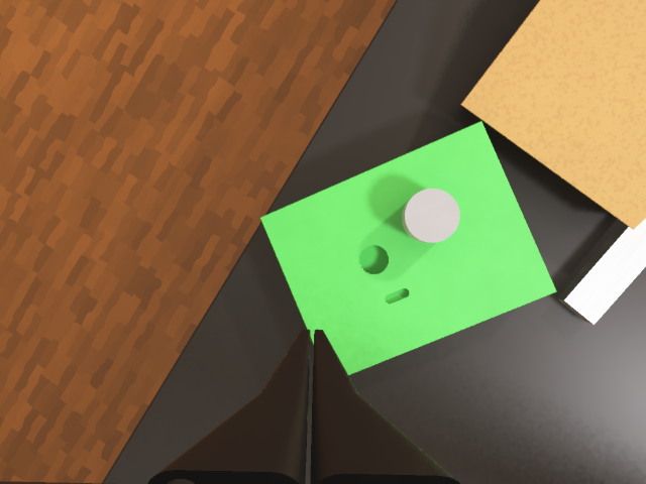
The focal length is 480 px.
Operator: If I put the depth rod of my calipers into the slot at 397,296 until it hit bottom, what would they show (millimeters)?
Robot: 5 millimeters
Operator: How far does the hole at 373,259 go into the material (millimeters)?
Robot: 10 millimeters
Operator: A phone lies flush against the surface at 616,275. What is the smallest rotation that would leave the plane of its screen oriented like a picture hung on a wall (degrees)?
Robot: 90 deg
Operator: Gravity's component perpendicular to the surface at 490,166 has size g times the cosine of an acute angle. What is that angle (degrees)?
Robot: 0 deg
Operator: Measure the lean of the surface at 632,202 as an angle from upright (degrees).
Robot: 68 deg
